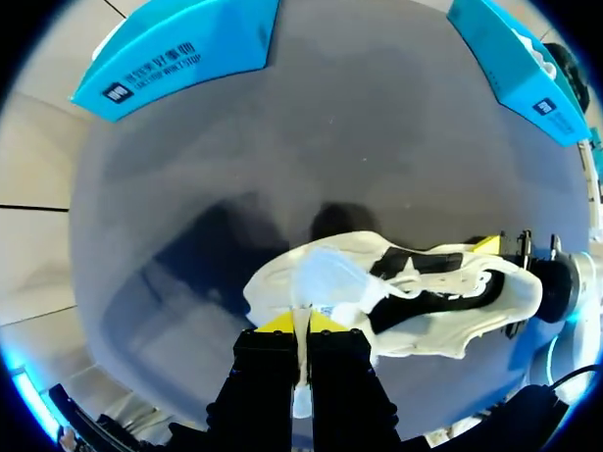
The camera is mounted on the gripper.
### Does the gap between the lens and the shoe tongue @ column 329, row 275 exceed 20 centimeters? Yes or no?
no

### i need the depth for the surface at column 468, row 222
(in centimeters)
about 20.0 centimeters

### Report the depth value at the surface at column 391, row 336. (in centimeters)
about 15.8 centimeters

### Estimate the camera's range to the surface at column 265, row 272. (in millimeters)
about 164 millimeters

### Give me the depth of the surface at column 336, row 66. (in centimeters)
about 22.1 centimeters

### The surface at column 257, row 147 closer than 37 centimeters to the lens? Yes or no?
yes

